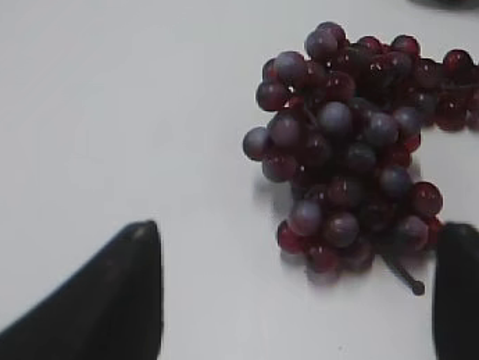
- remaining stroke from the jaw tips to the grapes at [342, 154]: 20.9 cm.
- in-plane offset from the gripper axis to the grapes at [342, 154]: 2.5 cm to the right, 7.8 cm down.
